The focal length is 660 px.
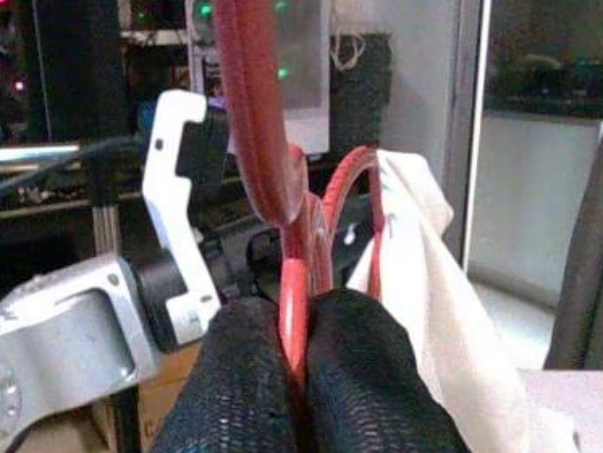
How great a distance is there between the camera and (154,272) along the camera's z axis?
27.2cm

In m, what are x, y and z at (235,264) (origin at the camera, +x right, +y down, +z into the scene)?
(-0.029, 0.016, 0.275)

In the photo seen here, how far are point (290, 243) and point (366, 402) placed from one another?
0.029 metres

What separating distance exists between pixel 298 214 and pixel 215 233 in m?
0.194

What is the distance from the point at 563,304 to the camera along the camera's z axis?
4.363ft

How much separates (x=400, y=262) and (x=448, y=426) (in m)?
0.205

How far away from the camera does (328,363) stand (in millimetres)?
76

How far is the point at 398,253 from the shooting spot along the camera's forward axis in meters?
0.275

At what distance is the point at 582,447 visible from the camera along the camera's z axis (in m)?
0.454

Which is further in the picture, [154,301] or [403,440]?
[154,301]

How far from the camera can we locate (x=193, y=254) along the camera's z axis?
0.889 feet

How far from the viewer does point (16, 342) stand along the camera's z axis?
0.247m

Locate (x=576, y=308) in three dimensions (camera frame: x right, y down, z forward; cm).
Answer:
(52.7, 16.0, 130.0)

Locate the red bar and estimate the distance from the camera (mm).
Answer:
[285, 298], 87 mm

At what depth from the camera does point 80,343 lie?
25.9 cm

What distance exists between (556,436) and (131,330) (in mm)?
305

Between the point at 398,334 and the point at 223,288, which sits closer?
the point at 398,334

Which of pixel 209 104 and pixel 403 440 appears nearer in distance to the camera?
pixel 403 440
